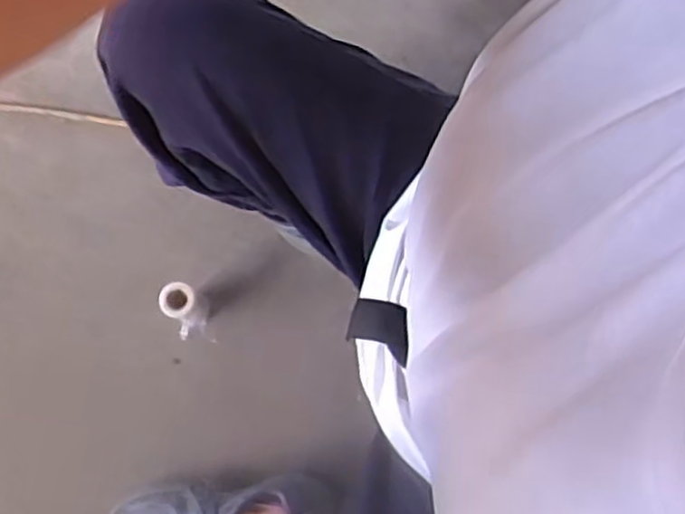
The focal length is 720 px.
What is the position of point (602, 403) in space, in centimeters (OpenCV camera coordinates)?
(7.4, 4.1, 20.4)

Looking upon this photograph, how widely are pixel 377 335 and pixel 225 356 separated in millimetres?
447

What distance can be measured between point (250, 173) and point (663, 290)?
0.389m

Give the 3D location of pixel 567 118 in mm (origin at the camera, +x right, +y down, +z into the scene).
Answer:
(71, -43, 226)

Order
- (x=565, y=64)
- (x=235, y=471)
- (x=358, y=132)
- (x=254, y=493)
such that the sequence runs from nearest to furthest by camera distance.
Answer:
(x=565, y=64)
(x=358, y=132)
(x=254, y=493)
(x=235, y=471)

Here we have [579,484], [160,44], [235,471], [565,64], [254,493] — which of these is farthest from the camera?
[235,471]

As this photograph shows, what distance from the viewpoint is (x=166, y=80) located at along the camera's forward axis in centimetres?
49.9

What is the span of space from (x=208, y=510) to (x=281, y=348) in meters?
0.209

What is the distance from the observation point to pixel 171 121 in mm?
535

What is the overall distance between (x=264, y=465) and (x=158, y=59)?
57.4cm

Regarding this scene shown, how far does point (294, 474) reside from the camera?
2.824 ft

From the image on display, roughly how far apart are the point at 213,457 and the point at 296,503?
13.7 centimetres

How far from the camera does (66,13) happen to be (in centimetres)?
20.4

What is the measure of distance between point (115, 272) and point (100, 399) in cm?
16.3

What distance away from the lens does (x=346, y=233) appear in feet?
1.892

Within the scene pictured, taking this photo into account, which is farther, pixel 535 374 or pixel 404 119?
pixel 404 119

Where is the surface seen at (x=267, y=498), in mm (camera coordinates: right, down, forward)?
(-85, 272, 811)

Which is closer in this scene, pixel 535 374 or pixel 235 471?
pixel 535 374

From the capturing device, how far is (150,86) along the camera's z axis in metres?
0.504

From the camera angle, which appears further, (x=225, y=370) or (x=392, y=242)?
(x=225, y=370)

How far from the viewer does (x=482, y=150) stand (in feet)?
0.866

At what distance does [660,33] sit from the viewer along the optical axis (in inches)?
7.83

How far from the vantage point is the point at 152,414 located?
0.913 meters
